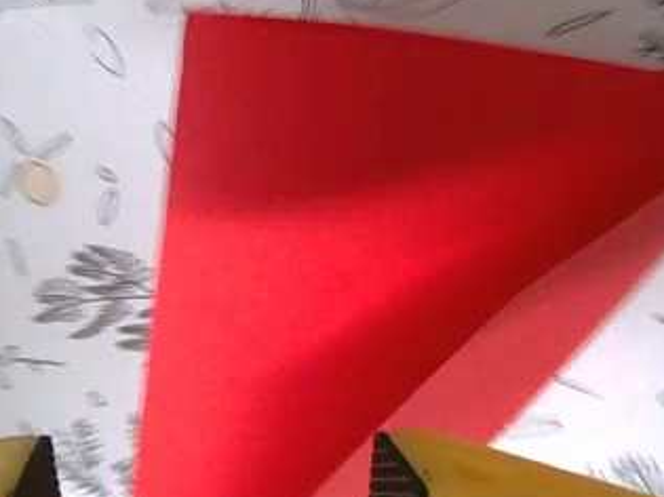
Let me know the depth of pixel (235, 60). 147 mm
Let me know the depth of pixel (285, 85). 143 mm
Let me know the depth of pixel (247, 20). 144 mm
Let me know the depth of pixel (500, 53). 131 mm
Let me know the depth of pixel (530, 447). 147 mm
